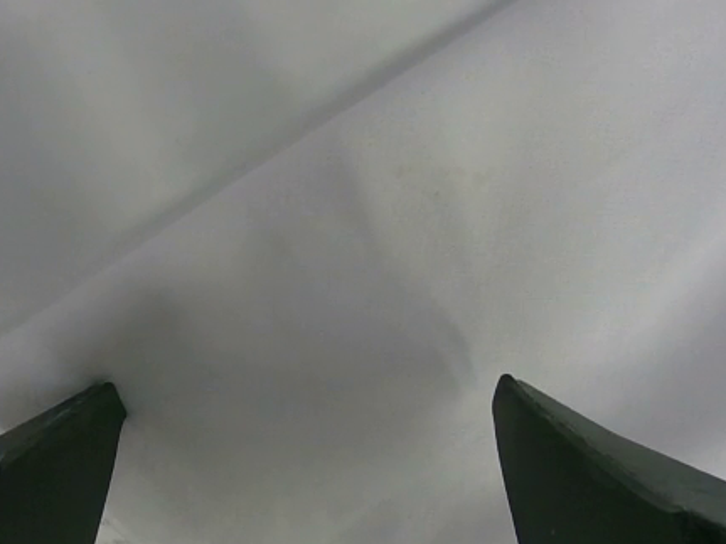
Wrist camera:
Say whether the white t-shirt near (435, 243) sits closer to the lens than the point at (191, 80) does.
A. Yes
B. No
B
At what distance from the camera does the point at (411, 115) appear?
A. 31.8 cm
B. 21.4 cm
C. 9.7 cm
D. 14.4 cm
D
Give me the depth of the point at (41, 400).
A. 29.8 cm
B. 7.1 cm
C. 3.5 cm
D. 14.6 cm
D
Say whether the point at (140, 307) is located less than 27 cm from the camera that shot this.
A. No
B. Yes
B
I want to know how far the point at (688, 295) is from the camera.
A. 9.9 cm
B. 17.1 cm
B
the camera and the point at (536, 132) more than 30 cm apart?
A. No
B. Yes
A
